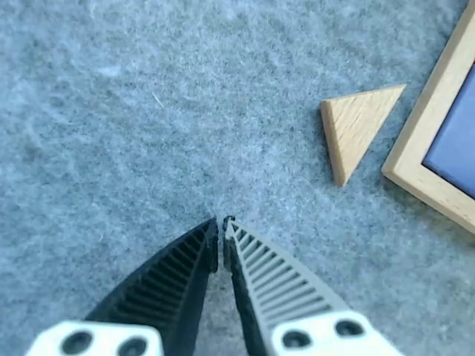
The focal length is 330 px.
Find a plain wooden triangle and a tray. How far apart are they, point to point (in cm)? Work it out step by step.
Plain wooden triangle: at (356, 126), depth: about 12.8 cm
Tray: at (430, 159), depth: about 13.3 cm
Gap in the image plane: about 3.3 cm
Depth gap = 13.3 - 12.8 = 0.5 cm
Total distance = sqrt(gap in the image plane^2 + depth gap^2) = sqrt(3.3^2 + 0.5^2) = 3.3 cm
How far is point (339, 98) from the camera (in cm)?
12.8
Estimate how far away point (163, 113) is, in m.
0.125
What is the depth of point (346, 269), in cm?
13.7
